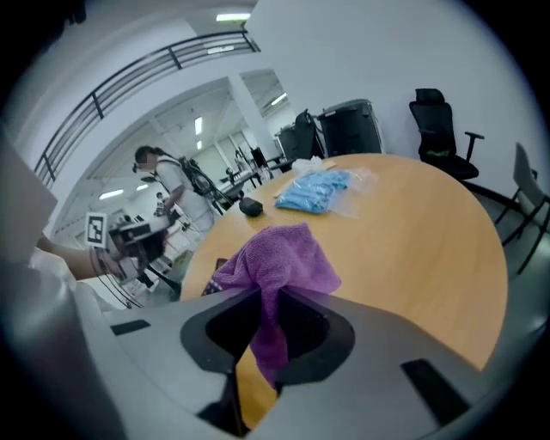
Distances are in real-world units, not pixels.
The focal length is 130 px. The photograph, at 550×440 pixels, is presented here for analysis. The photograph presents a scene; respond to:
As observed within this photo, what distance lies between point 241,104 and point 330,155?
170.0 cm

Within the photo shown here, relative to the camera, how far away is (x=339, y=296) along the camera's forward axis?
17.5 centimetres

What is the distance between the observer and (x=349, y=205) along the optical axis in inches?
12.38

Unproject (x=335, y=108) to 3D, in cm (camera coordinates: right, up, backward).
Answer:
(63.2, 111.8, -95.6)

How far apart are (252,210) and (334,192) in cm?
27.9

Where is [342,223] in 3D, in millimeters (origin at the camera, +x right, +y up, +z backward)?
(170, -3, -288)

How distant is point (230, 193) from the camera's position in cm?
224.5

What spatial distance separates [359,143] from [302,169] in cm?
105.3

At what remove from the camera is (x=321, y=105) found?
1582mm

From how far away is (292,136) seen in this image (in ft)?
5.277

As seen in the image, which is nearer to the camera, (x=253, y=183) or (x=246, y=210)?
(x=246, y=210)

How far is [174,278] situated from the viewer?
5.667 ft

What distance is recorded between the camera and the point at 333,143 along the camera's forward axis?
1.281m

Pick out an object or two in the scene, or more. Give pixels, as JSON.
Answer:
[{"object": "purple cloth", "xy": [277, 256]}]

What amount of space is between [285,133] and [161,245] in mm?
2024

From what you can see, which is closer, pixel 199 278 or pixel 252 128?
pixel 199 278

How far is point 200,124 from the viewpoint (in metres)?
2.621

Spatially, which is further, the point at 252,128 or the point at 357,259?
the point at 252,128
